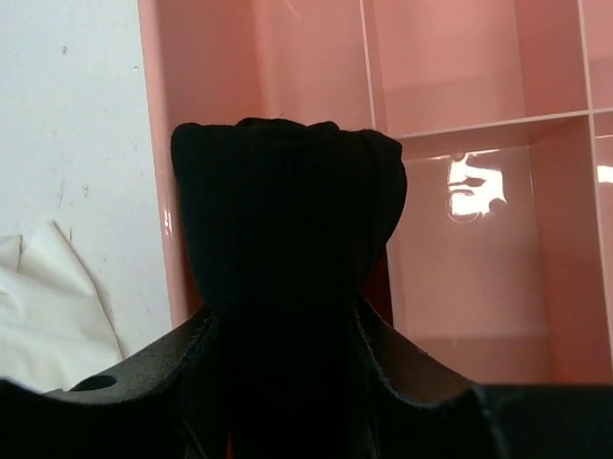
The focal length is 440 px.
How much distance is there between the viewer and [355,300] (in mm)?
120

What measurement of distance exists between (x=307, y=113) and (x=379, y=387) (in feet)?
0.51

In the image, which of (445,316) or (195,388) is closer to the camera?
(195,388)

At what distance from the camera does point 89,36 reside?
22.8 cm

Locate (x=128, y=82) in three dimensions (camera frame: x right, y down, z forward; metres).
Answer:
(-0.091, -0.075, 0.224)

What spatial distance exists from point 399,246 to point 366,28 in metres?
0.10

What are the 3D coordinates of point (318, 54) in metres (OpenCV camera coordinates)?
(0.006, -0.080, 0.198)

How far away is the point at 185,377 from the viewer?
0.255ft

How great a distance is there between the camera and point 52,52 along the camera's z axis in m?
0.23

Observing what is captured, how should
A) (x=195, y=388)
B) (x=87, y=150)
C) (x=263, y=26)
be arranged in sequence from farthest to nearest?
1. (x=87, y=150)
2. (x=263, y=26)
3. (x=195, y=388)

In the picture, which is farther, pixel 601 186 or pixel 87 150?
pixel 87 150

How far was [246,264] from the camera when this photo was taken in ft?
0.34

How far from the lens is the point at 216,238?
102 mm

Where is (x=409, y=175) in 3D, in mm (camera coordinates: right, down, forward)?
(45, -24, 192)

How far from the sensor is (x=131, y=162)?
226mm

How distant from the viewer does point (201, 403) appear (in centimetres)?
8.9

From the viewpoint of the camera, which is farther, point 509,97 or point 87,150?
point 87,150

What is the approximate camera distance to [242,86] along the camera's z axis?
192 mm

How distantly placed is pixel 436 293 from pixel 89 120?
0.20 m

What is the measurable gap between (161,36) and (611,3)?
0.564ft

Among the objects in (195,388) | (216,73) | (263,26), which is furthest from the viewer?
(263,26)

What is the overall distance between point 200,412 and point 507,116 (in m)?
0.16

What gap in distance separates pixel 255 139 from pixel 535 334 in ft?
0.49
